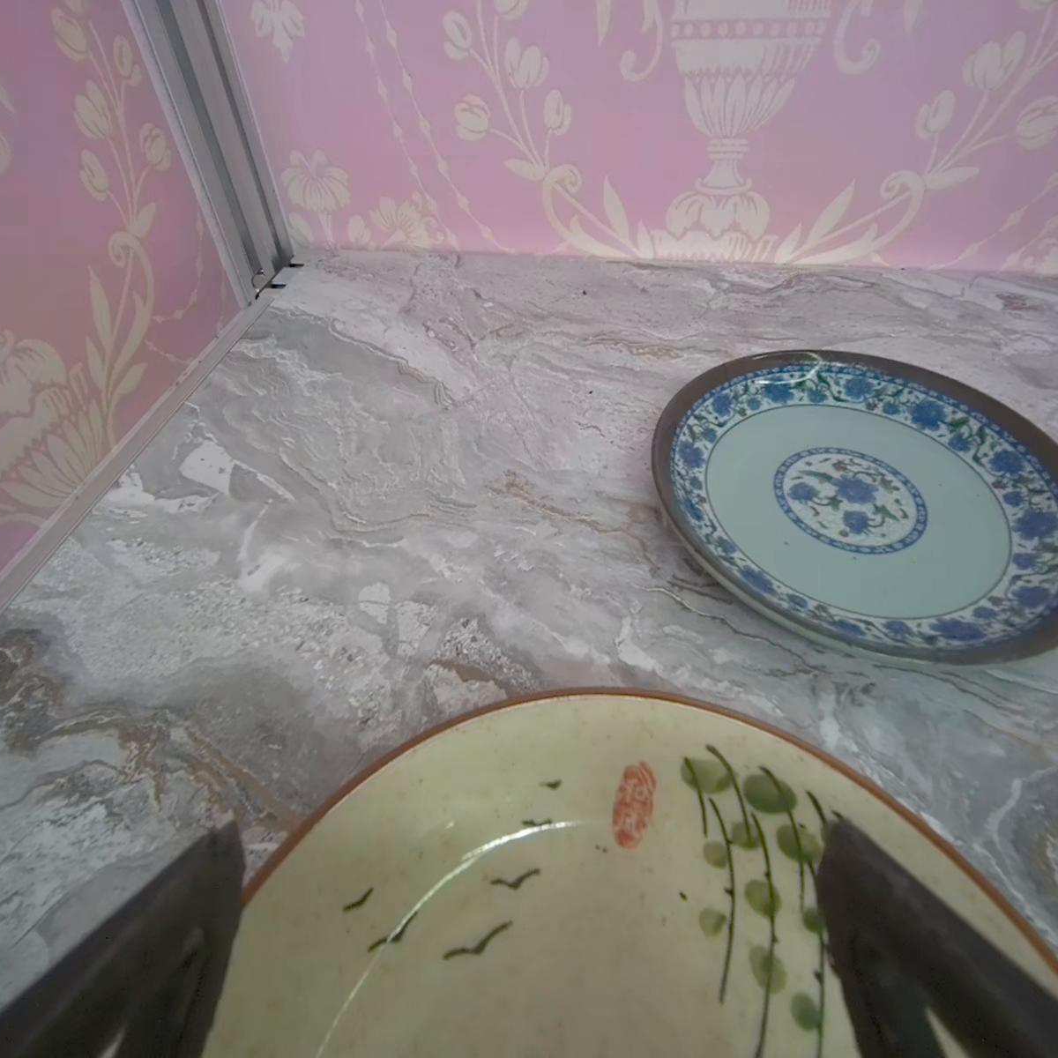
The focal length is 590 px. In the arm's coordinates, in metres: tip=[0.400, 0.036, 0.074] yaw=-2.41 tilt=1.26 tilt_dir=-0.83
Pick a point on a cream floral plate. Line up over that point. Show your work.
Cream floral plate: pixel (550, 887)
Going straight down, the gripper lands at: (533, 945)
Error right in the image ≈ 0.004 m
Error up in the image ≈ 0.010 m
Image right, in the arm's axes = (cos(yaw), sin(yaw)) = (cos(-2.41), sin(-2.41)) = (-0.744, -0.668)
Image up, in the arm's axes = (-sin(yaw), cos(yaw)) = (0.668, -0.744)
Move = error right × image right + error up × image up = 0.004 × (-0.744, -0.668) + 0.010 × (0.668, -0.744) = (0.004, -0.010) m
Target = tip + move = (0.400, 0.036) + (0.004, -0.010) = (0.404, 0.026) m
Length of the move = √(0.004² + (-0.010)²) = 0.011 m
Lined up before the move (within 0.02 m)? 0.011 < 0.02, so yes
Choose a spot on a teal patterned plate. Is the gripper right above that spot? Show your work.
Teal patterned plate: pixel (868, 497)
Going straight down, the gripper lands at: (533, 945)
Error right in the image ≈ 0.130 m
Error up in the image ≈ 0.136 m
Image right, in the arm's axes = (cos(yaw), sin(yaw)) = (cos(-2.41), sin(-2.41)) = (-0.744, -0.668)
Image up, in the arm's axes = (-sin(yaw), cos(yaw)) = (0.668, -0.744)
Move = error right × image right + error up × image up = 0.130 × (-0.744, -0.668) + 0.136 × (0.668, -0.744) = (-0.006, -0.188) m
Target = tip + move = (0.400, 0.036) + (-0.006, -0.188) = (0.394, -0.152) m
Length of the move = √((-0.006)² + (-0.188)²) = 0.188 m
Lined up (within 0.02 m)? 0.188 ≥ 0.02, so no
